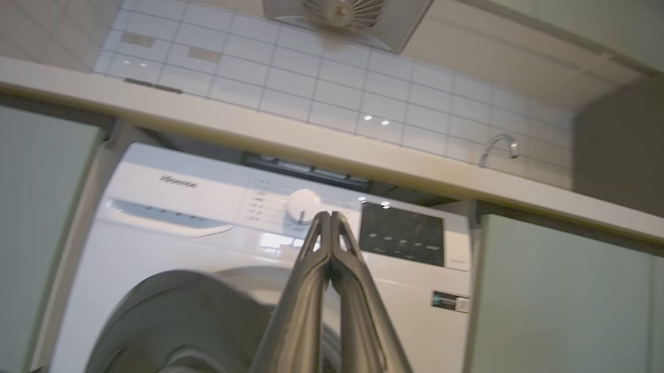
Locate a tap and estimate the distance from the camera (cm).
=> (514, 148), 90.8 centimeters
Give the pixel coordinates of the countertop.
=> (310, 144)
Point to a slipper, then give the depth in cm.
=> I don't see a slipper.
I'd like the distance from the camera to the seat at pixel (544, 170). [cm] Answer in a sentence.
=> I'd need a view that shows the seat, and this one doesn't.
